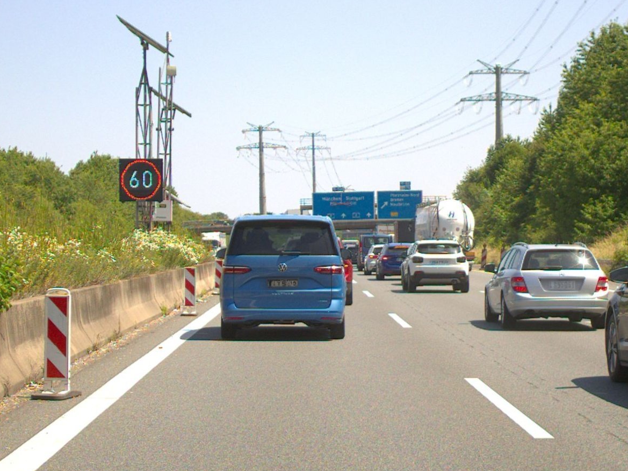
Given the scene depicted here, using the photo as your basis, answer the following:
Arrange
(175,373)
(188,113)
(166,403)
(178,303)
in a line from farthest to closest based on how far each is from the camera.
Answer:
1. (188,113)
2. (178,303)
3. (175,373)
4. (166,403)

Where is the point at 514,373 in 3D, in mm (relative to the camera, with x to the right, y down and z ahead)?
(2268, 1549, 20765)

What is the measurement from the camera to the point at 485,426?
48.8 ft

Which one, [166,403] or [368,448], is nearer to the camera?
[368,448]

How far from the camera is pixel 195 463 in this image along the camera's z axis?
12.3 m

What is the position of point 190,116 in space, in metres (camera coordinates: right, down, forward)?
(-3.55, -3.39, 52.89)

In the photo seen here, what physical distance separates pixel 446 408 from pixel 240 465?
174 inches

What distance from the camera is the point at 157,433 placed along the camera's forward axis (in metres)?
14.3

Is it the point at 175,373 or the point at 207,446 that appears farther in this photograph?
the point at 175,373

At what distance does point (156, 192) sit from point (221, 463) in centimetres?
3555

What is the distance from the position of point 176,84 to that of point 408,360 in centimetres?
3090

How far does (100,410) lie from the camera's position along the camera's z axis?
1607 centimetres

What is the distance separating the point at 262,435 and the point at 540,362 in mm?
8941

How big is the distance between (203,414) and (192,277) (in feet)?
87.6

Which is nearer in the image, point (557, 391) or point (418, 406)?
point (418, 406)

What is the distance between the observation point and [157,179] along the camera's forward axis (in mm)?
47601

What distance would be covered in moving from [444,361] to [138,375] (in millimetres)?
4399

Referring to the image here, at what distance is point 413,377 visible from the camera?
65.9 feet

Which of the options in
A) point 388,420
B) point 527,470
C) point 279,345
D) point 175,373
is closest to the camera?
point 527,470

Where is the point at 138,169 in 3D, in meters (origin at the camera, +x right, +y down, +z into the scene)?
(-4.54, -1.68, 47.61)

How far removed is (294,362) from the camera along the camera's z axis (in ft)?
73.4

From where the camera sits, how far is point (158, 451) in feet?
42.6

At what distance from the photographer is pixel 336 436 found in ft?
47.0
